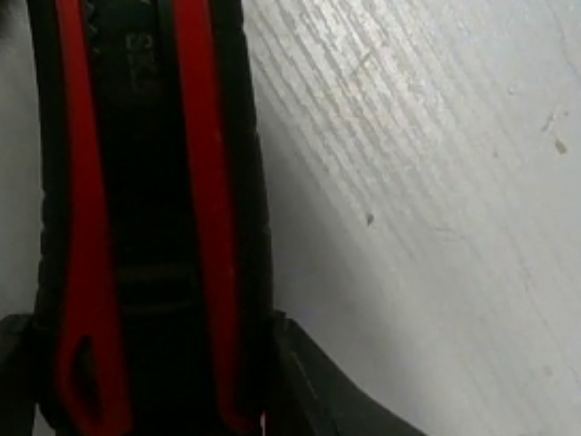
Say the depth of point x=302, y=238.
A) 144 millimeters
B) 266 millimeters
A) 144 millimeters
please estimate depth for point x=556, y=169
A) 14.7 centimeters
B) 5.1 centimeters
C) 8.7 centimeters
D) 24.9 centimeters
A) 14.7 centimeters
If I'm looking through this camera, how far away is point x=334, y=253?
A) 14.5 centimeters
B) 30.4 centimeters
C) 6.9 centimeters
A) 14.5 centimeters
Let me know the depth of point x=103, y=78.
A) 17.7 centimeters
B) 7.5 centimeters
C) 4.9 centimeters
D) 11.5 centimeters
D) 11.5 centimeters
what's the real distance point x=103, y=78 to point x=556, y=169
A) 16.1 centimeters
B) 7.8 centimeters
B) 7.8 centimeters
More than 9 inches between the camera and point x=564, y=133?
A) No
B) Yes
A) No
